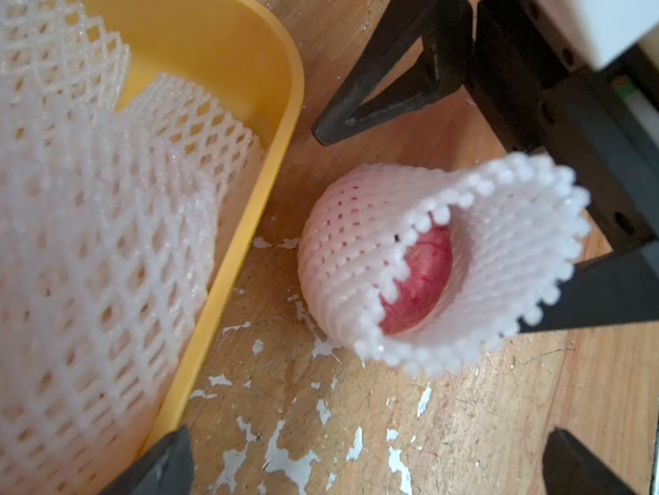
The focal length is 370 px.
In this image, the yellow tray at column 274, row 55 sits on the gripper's left.
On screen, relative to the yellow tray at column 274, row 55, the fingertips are lower.
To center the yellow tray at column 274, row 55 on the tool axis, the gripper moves 4.4 cm left and 8.3 cm up.
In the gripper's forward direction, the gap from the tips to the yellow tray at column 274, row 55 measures 12.7 cm.
